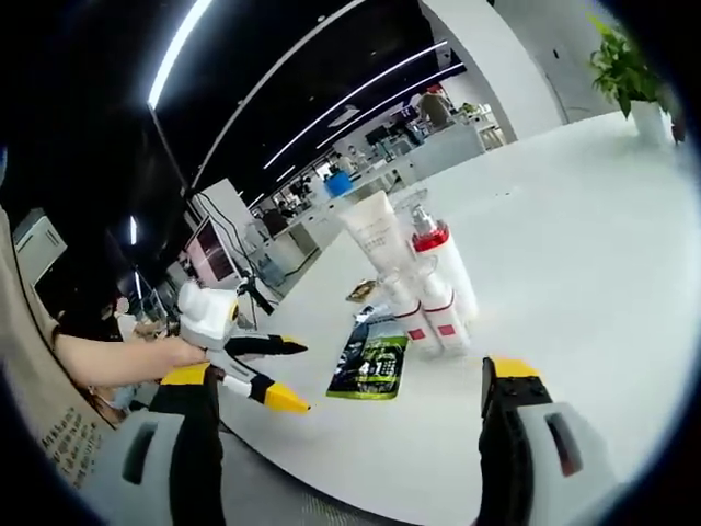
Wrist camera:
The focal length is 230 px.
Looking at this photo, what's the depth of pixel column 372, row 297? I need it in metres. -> It's about 0.436 metres away.
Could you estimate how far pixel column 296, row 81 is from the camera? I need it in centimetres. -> 251.9 centimetres.
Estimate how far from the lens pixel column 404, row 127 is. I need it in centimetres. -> It's roughly 396.9 centimetres from the lens.
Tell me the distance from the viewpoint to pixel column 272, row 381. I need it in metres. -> 0.222 metres.
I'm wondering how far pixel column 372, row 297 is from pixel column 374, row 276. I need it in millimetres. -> I'd say 81 millimetres.
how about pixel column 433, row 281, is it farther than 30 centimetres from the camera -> No.
